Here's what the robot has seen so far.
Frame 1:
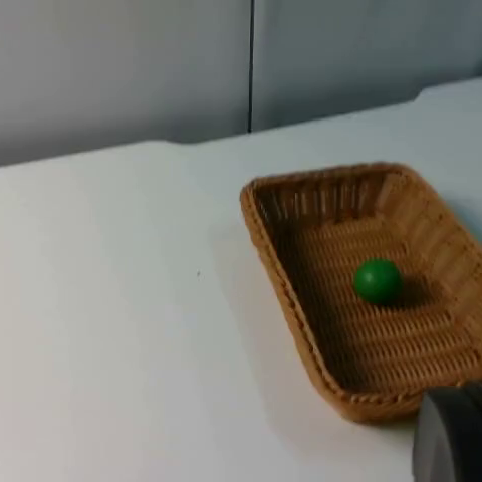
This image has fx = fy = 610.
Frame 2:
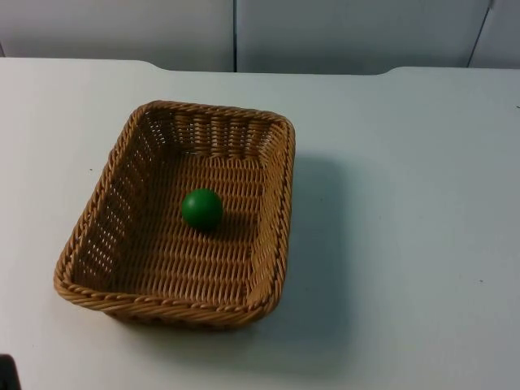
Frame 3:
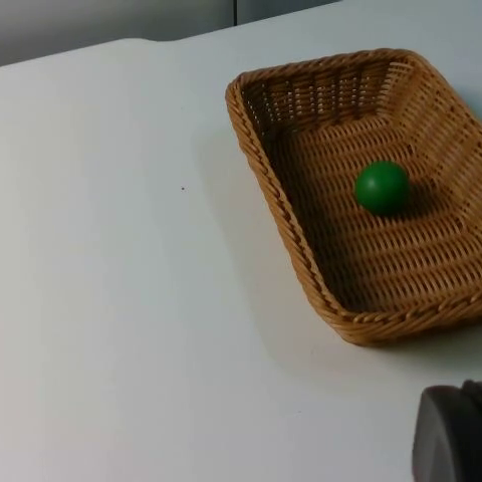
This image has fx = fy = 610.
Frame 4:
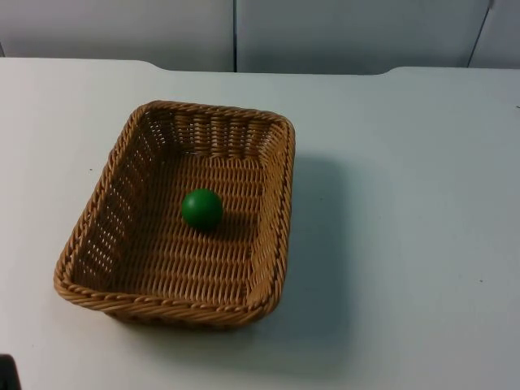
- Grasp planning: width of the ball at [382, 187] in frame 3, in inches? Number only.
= 1.8
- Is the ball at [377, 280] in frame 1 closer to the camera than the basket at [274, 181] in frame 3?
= no
